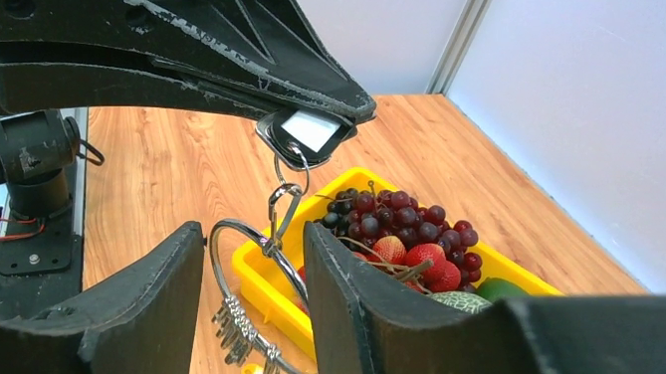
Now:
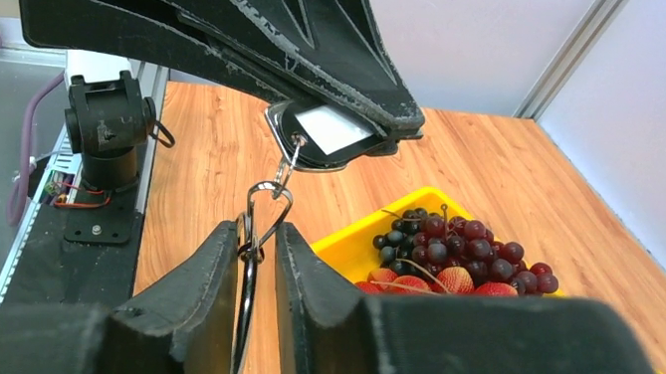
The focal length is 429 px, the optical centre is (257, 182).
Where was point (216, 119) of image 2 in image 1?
[144, 132]
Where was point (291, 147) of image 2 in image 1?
moved
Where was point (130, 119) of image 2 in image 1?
[54, 143]
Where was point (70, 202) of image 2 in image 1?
[1, 235]
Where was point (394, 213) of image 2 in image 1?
[327, 196]
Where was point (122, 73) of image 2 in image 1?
hidden
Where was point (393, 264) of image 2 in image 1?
hidden
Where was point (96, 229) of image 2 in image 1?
[33, 258]
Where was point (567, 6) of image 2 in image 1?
out of view
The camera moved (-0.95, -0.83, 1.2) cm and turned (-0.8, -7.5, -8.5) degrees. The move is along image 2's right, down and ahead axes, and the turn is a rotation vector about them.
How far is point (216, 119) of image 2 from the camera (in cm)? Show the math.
Match in image 1: (144, 132)
Lens distortion: small
Corrected for the turn = (144, 132) rotated by (0.8, 7.5, 8.5) degrees = (211, 116)
Disparity in x = 211 - 216 = -5 px, too small to triangulate
Depth by eye: about 66.6 cm
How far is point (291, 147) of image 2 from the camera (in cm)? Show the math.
Match in image 1: it moved, so can't triangulate
Depth by eye: about 10.8 cm
